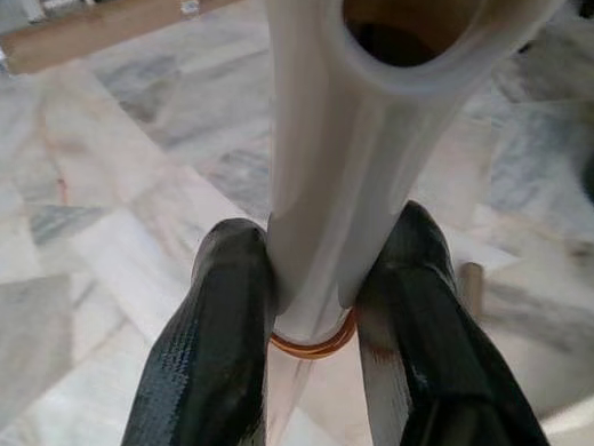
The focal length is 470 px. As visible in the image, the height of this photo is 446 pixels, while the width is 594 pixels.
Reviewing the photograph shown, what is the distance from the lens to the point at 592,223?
91.1cm

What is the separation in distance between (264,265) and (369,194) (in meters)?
0.03

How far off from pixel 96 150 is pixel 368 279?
1056 millimetres

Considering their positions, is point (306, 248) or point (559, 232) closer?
point (306, 248)

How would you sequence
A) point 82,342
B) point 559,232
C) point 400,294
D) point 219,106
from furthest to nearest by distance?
point 219,106, point 559,232, point 82,342, point 400,294

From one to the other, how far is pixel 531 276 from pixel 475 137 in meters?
0.32

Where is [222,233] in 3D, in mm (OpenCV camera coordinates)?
(-14, 2, 87)

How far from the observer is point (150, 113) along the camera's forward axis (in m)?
1.07

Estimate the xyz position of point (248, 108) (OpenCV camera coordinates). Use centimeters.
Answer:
(-11.4, -26.8, 107.5)

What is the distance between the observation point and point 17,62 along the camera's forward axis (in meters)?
1.14

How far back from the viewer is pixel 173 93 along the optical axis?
110.9cm

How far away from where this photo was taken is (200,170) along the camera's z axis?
0.98 metres

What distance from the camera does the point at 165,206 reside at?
93.2cm

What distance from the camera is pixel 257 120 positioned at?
3.450ft

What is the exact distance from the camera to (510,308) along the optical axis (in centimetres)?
83.2

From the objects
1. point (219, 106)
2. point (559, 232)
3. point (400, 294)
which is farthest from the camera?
point (219, 106)

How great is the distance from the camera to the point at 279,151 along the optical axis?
6.3 centimetres

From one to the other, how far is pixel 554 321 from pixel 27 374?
91.9 centimetres

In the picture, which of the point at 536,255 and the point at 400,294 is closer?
the point at 400,294

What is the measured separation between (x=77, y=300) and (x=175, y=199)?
10.54 inches

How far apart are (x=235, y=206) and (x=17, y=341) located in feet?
1.53

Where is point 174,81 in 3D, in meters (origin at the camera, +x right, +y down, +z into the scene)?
(-0.304, -0.350, 1.132)
